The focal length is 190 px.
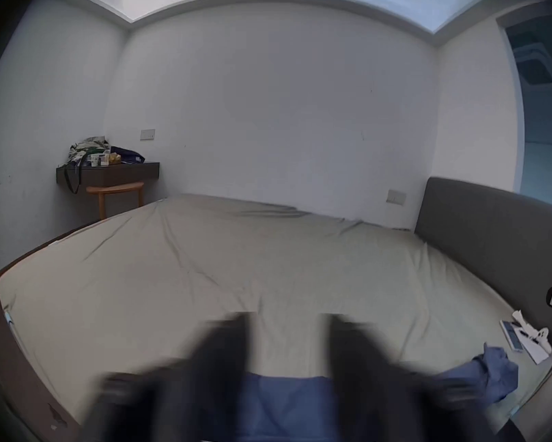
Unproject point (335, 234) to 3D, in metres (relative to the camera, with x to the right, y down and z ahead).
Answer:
(0.327, 0.072, 1.043)

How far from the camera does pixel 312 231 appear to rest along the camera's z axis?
1.030m

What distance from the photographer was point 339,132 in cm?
129.4

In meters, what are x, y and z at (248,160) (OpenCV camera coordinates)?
(-0.209, -0.459, 1.418)

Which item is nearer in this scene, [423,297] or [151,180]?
[423,297]

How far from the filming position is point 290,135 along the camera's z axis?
1.338 m

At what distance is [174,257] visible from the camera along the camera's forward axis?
575 mm

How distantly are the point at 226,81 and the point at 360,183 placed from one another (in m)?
1.327

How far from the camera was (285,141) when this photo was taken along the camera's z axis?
1355mm

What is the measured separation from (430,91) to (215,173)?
1.980 m

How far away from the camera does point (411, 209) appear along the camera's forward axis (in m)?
1.367

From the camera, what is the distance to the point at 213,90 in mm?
1287

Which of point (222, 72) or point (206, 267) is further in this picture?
point (222, 72)

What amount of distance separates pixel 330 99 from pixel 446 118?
3.259 ft

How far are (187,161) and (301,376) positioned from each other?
1619 mm

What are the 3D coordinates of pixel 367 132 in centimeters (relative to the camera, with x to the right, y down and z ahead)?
(67.8, -67.5, 126.4)

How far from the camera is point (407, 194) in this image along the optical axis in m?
1.344

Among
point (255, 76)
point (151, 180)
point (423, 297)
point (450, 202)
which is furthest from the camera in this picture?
point (151, 180)

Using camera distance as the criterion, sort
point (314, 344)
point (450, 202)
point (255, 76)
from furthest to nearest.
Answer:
point (255, 76), point (450, 202), point (314, 344)

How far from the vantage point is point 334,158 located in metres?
1.350

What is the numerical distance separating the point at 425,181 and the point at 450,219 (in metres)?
0.484

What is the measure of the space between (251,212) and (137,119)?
1496 mm

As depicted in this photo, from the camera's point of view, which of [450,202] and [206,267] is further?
[450,202]
